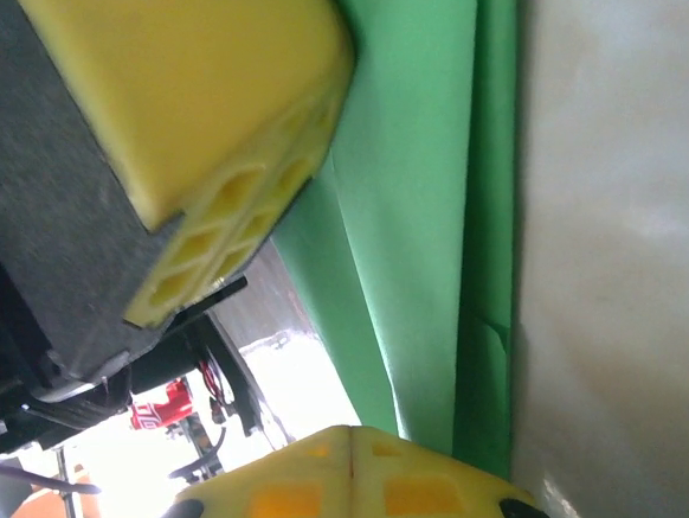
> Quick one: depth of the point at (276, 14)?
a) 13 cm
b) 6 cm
b
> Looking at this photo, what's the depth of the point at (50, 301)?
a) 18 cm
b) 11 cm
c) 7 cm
c
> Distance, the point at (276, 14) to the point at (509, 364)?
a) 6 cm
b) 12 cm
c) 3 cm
a
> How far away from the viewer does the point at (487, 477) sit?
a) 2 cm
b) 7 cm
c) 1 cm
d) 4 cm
b
